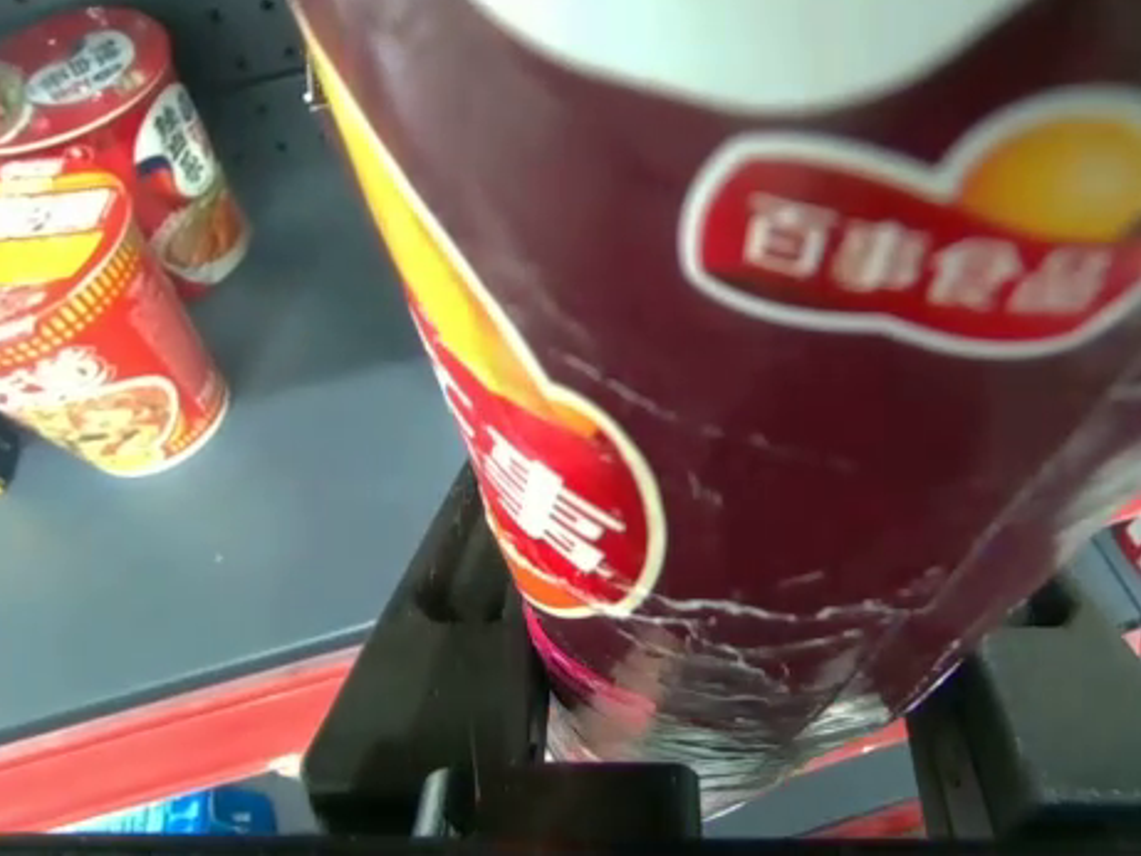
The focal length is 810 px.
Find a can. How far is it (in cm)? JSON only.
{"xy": [16, 298], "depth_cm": 27.5}
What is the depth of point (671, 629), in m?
0.062
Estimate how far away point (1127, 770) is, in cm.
6.6
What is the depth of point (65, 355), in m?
0.286
